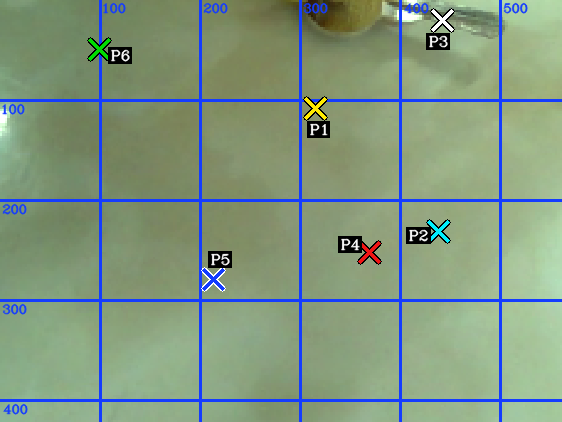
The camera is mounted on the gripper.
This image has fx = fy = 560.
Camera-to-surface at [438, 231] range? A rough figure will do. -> About 9 cm.
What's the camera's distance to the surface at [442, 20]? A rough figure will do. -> About 10 cm.
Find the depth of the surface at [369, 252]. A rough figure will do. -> About 8 cm.
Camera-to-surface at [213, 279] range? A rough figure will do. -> About 8 cm.
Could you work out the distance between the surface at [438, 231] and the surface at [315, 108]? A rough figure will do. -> About 3 cm.
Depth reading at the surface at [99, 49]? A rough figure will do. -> About 8 cm.
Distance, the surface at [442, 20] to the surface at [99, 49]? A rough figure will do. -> About 6 cm.
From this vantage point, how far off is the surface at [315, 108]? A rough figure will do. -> About 9 cm.
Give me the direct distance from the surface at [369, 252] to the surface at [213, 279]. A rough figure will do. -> About 2 cm.
